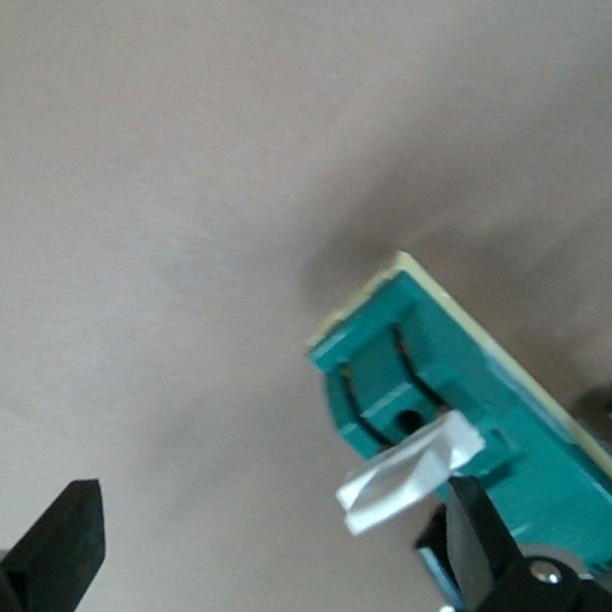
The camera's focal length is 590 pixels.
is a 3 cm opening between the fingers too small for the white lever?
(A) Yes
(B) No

(B) No

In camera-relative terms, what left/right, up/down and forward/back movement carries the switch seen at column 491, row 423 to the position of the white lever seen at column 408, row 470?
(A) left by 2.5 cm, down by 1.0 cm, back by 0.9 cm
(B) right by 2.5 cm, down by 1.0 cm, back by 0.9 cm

(A) left by 2.5 cm, down by 1.0 cm, back by 0.9 cm

